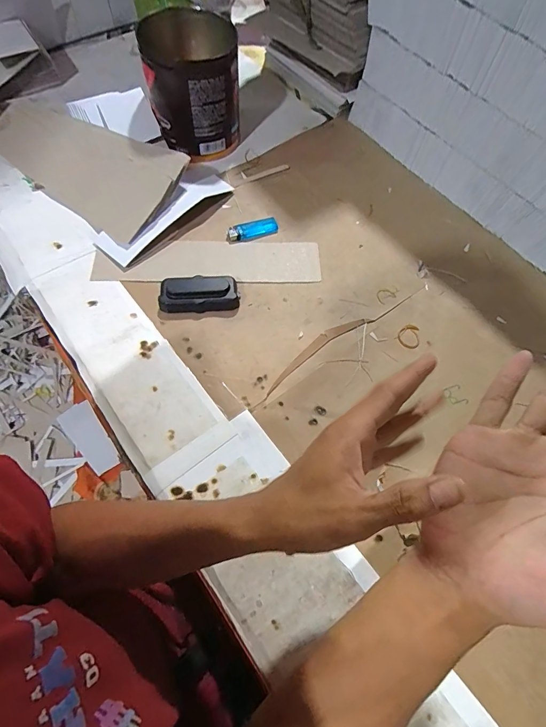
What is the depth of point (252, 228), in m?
0.591
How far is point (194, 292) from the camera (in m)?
0.515
